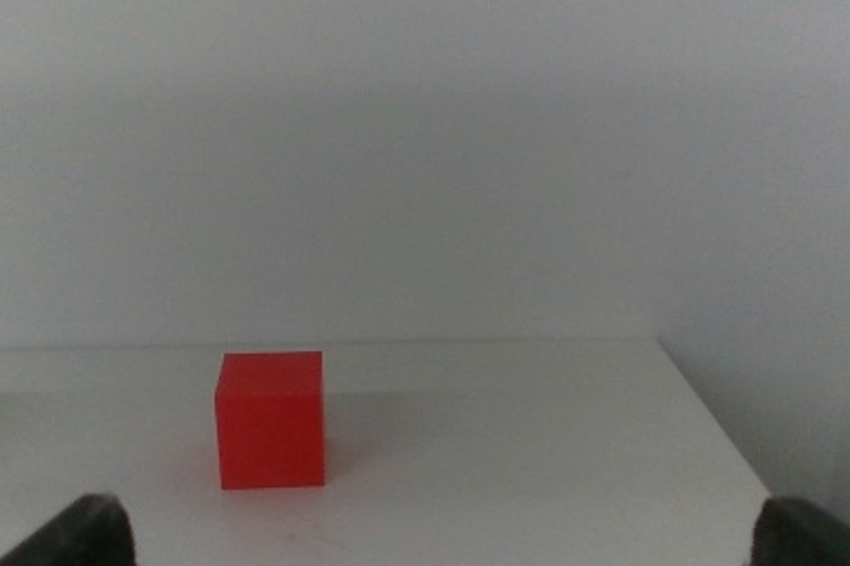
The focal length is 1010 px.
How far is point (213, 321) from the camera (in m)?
0.667
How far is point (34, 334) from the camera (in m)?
0.665
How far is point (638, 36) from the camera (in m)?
0.611
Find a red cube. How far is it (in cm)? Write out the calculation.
Position in the image: (271, 419)
Edge pixels: (267, 352), (272, 488)
Size in the image = √((272 − 267)² + (488 − 352)²) = 136 px
Physical size ≈ 6.9 cm
Distance from the camera = focal length × physical size ÷ size in the image = 1010 × 6.9 ÷ 136 = 51.2 cm
